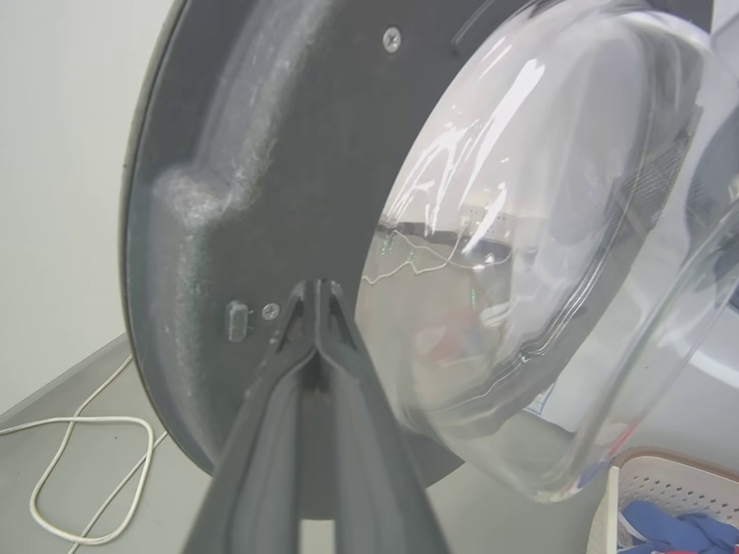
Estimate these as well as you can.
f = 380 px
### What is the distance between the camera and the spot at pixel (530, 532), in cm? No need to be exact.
About 56 cm.

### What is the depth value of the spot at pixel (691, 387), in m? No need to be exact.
0.50 m.

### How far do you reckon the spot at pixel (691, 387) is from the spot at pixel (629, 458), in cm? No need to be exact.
12 cm or so.

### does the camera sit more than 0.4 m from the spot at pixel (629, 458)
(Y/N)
Y

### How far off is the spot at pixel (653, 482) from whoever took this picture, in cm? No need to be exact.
Roughly 52 cm from the viewpoint.

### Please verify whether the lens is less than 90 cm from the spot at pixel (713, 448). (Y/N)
Y

